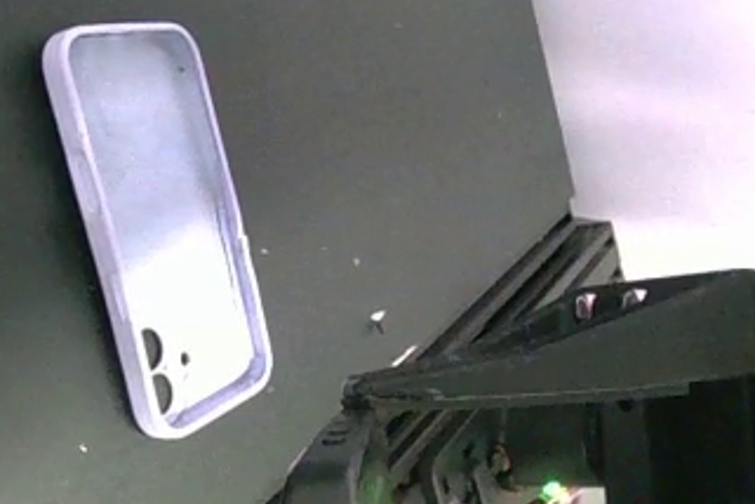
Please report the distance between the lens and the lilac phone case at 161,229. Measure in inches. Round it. 14 inches
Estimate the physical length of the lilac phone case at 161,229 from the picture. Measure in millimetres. 153 millimetres
